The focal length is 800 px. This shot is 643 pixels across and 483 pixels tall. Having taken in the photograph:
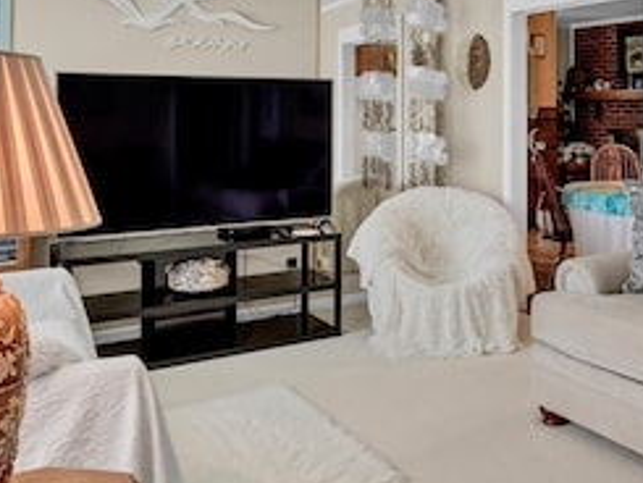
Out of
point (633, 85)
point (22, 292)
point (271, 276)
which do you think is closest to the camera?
point (22, 292)

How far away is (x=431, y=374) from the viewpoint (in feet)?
13.3

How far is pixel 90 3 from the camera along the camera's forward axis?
4697 mm

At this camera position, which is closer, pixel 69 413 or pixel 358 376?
pixel 69 413

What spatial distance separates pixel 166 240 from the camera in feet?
16.5

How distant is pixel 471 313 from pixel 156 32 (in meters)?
2.42

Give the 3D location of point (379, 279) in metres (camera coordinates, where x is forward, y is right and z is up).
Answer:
(4.43, 0.34, -0.19)

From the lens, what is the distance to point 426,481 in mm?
2942

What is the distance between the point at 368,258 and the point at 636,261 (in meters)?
1.64

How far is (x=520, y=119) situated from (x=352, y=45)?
1.55 meters

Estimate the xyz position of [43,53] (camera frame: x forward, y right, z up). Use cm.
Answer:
(467, -145, 104)

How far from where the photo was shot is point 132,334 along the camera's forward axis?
5.03 m

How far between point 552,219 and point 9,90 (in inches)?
239

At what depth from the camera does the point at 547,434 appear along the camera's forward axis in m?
3.26

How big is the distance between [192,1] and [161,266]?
5.11 ft

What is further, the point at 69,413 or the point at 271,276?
the point at 271,276

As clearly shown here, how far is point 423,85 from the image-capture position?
5343mm

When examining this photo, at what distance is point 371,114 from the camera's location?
538cm

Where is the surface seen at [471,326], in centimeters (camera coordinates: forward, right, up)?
(427, 81, -45)

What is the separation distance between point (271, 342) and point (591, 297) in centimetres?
206

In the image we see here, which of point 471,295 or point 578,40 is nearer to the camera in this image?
point 471,295

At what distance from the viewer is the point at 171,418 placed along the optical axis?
147 inches

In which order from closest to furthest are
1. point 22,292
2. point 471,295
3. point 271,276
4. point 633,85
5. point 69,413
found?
point 69,413, point 22,292, point 471,295, point 271,276, point 633,85
